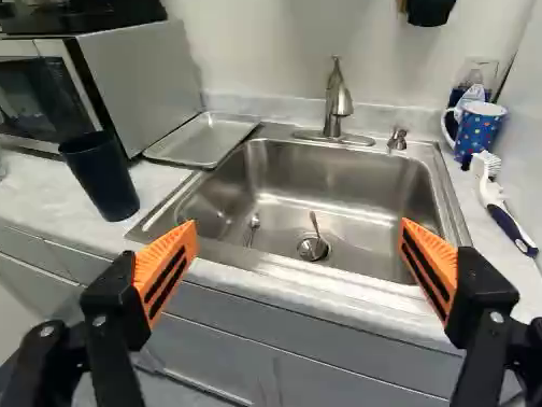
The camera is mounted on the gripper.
Which has the larger distance to the camera, the brush or the flat metal tray?
Answer: flat metal tray
At what distance from the camera does the blue patterned mug appear? In m, please. Round it. Number only.
Answer: 0.60
which one closer to camera, the dark cup or the spoon?
Answer: dark cup
From this vantage point, how far off is the steel sink? In m, please. Round it. Number only.
Answer: 0.80
